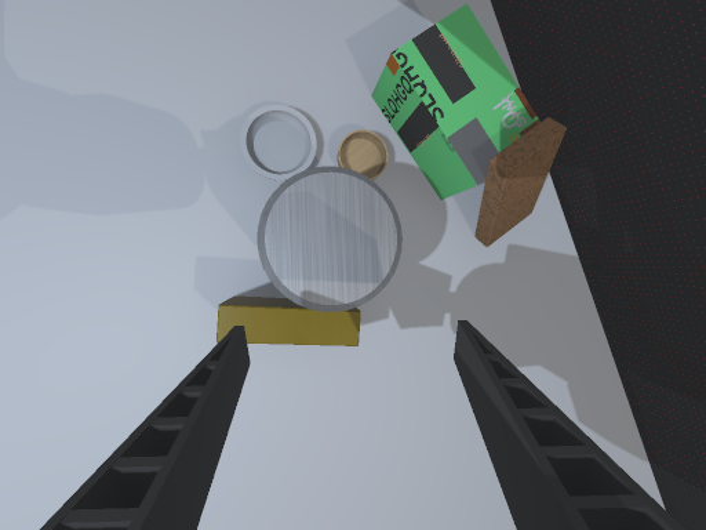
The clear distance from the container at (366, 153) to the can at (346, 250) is 21 mm.
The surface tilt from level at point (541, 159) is 55°.
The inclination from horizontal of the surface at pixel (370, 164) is 1°.
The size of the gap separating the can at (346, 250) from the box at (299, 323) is 4 mm.
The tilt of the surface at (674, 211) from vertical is 0°.
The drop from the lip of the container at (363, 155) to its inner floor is 13 mm.
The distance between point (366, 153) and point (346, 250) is 137 mm.
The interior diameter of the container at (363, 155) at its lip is 36 mm.
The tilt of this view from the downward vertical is 9°.
